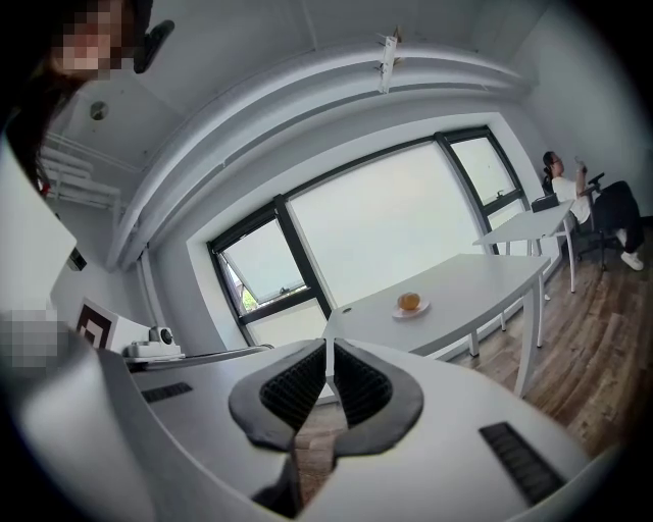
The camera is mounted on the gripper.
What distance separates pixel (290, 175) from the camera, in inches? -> 41.2 inches
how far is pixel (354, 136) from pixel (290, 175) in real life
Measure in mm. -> 544 millimeters
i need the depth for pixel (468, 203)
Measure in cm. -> 109.1 centimeters
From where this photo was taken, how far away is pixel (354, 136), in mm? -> 903 millimeters
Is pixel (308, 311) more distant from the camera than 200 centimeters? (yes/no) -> no
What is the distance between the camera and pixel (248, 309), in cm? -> 151.6 centimeters
